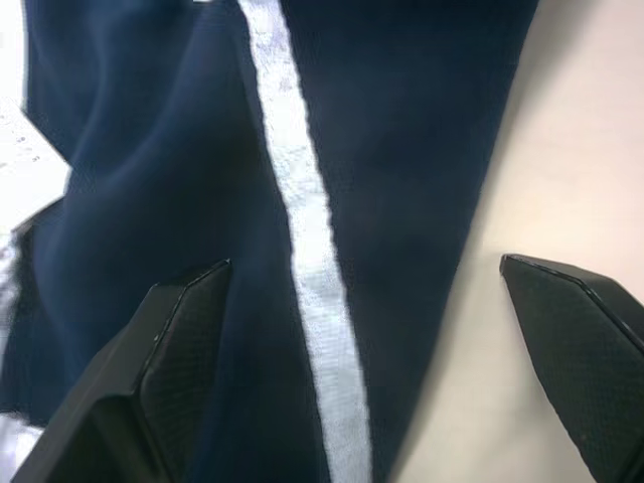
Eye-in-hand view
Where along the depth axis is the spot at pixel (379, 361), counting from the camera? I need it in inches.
Around 3.9in

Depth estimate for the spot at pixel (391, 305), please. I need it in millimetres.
Around 99mm

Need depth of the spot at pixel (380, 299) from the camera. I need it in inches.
Around 3.9in

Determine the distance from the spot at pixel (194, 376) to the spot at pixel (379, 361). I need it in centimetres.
Around 4.5cm

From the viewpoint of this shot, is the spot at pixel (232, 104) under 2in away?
Nope

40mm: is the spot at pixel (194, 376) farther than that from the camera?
Yep

